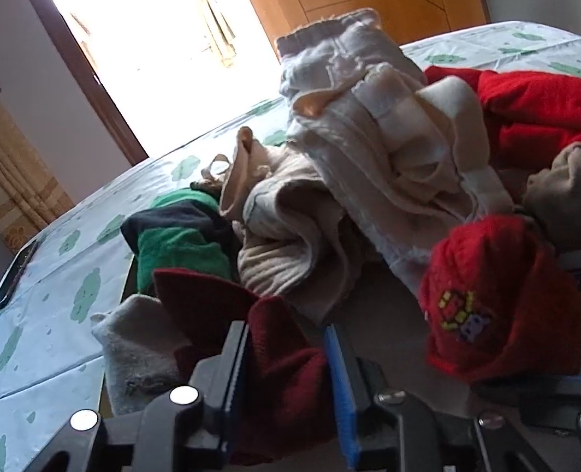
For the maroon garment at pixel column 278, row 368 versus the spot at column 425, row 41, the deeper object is the spot at column 425, row 41.
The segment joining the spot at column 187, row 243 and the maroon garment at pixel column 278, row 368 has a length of 9.5 cm.
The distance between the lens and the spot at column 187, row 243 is 17.6 cm.
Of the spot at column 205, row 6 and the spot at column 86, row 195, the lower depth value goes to the spot at column 86, row 195.
